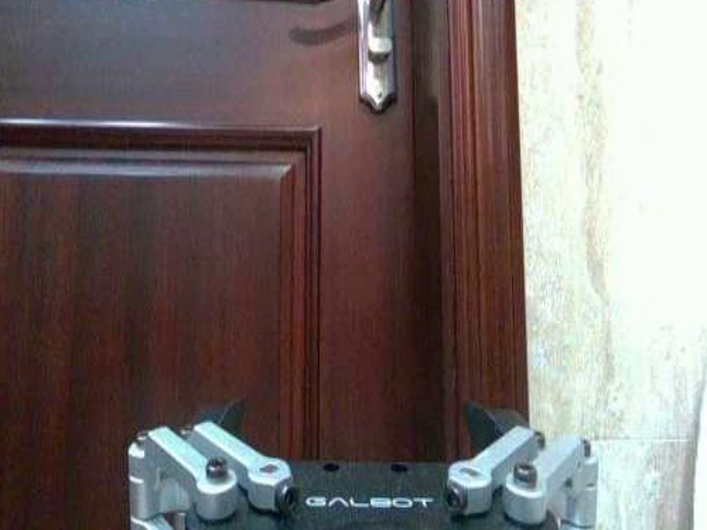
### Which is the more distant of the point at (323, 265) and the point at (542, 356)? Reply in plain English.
Depth comparison of the point at (323, 265) and the point at (542, 356): the farther is the point at (323, 265).

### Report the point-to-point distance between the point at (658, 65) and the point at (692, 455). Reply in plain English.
Going straight from the point at (658, 65) to the point at (692, 455) covers 30.5 centimeters.

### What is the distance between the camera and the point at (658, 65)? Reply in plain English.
Relative to the camera, the point at (658, 65) sits at a depth of 50.3 centimeters.

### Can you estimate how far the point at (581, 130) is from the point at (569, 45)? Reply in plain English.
distance from the point at (569, 45) to the point at (581, 130) is roughly 7.0 centimeters

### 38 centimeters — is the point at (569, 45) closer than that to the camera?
nope

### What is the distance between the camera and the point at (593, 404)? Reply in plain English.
The camera depth at the point at (593, 404) is 46.8 centimeters.

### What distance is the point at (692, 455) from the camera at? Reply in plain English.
Seen from the camera, the point at (692, 455) lies at a depth of 47.5 centimeters.

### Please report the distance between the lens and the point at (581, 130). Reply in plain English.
From the viewpoint of this photo, the point at (581, 130) is 48.8 centimeters away.

